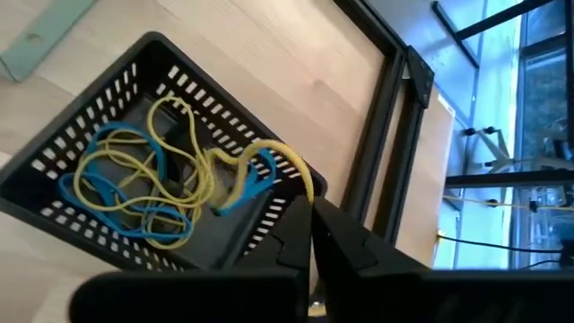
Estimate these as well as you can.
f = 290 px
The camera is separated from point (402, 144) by 35.1cm.
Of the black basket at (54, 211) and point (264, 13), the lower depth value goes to the black basket at (54, 211).
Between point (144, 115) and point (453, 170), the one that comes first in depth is point (144, 115).
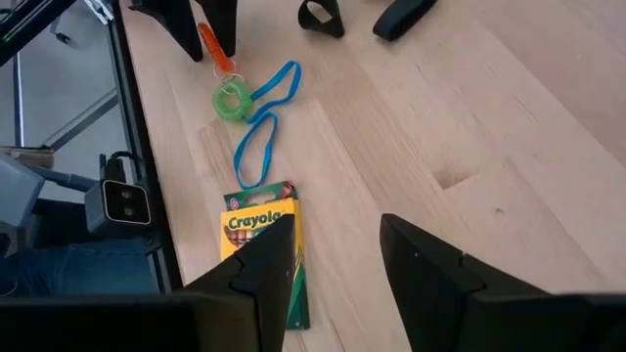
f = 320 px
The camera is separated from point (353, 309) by 22.7cm.
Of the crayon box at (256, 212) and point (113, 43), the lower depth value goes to the crayon box at (256, 212).
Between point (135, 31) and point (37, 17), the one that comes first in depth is point (135, 31).
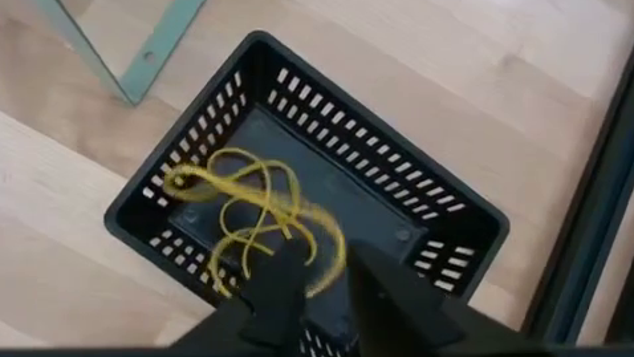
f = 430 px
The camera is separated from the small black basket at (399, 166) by 22.2cm.
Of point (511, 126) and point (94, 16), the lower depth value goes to point (94, 16).
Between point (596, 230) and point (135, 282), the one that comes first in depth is point (135, 282).
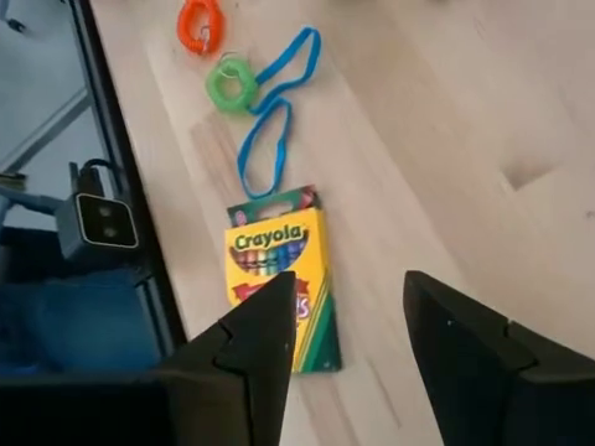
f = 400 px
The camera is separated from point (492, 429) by 6.3cm.
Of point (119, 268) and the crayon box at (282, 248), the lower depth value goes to the crayon box at (282, 248).
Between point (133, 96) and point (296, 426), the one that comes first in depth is point (296, 426).
